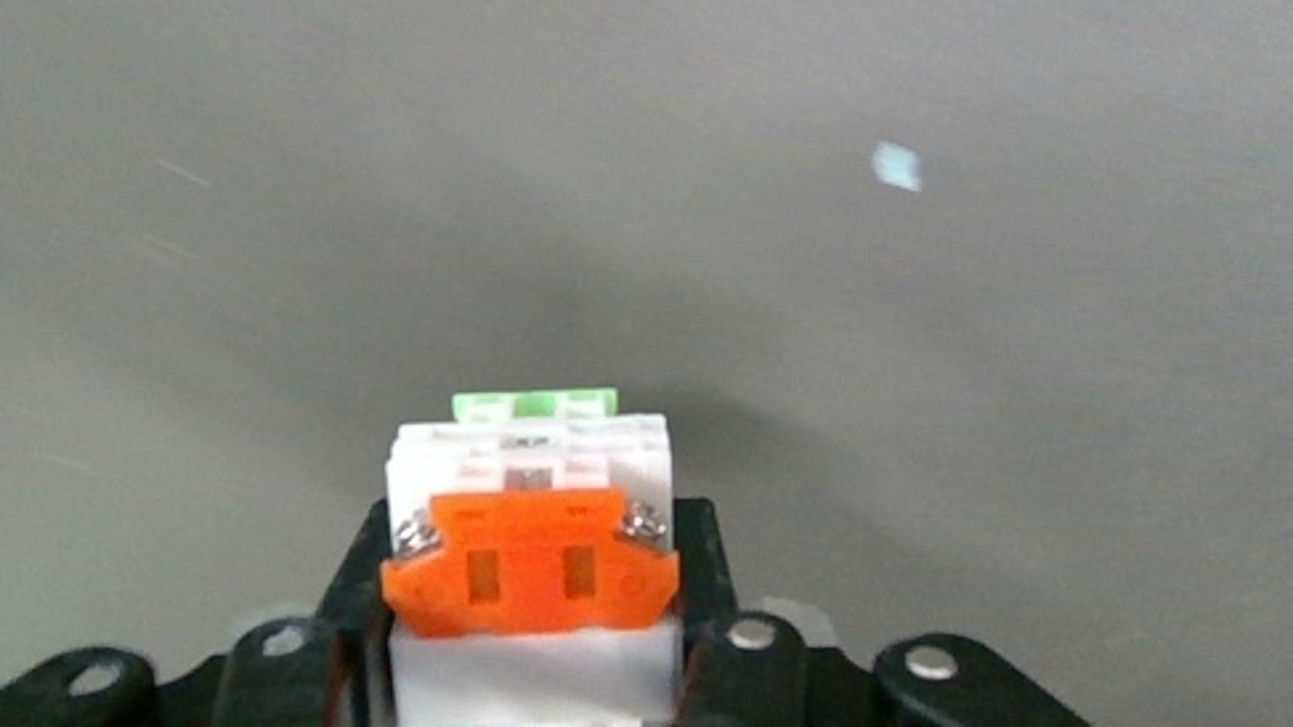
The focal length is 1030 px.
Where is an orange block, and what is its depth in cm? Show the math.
Pixel: (534, 561)
Edges: (382, 568), (674, 556)
Span in the image = √((674 - 382)² + (568 - 556)²) = 292 px
Real span ≈ 3.7 cm
Depth = focal length × real span / span in the image = 1030 × 3.7 / 292 = 13.1 cm
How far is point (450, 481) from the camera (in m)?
0.135
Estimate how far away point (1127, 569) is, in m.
0.175
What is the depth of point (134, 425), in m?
0.233
